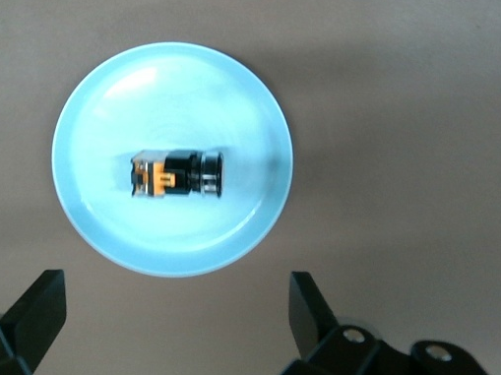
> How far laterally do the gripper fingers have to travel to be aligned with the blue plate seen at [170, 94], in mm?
left by 13 mm
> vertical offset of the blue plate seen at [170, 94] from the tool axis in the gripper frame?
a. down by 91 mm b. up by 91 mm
b.
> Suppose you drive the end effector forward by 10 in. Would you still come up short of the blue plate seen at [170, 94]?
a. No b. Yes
a.
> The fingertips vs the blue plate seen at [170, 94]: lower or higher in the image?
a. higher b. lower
b.
